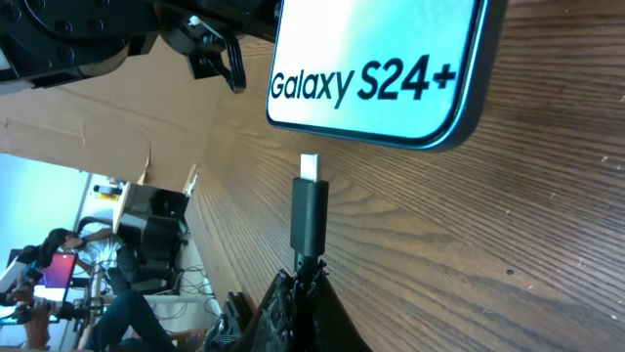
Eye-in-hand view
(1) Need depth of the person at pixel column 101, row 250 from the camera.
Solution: About 111.4 inches.
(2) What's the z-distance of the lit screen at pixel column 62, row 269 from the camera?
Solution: About 81.7 inches.
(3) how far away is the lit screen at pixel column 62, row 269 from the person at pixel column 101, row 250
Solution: About 31.2 inches.
